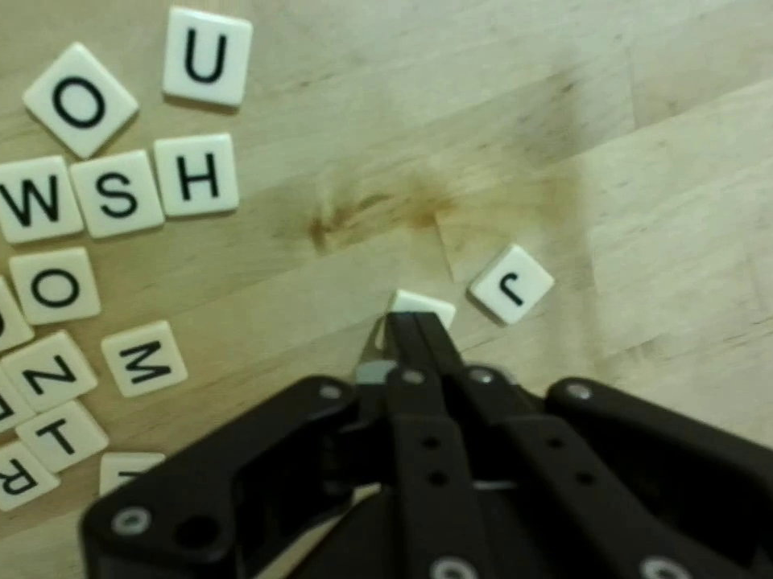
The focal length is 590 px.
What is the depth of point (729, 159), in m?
0.172
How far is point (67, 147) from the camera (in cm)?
14.1
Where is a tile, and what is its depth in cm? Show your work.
Position in the image: (77, 99)
Edges: (51, 130), (109, 72)
Size in pixels = sqrt((109 - 51)^2 + (130 - 72)^2) = 82 px
Real size: about 1.9 cm
Depth = focal length * real size / size in pixels = 590 * 1.9 / 82 = 13.7 cm
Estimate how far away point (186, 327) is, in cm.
16.4
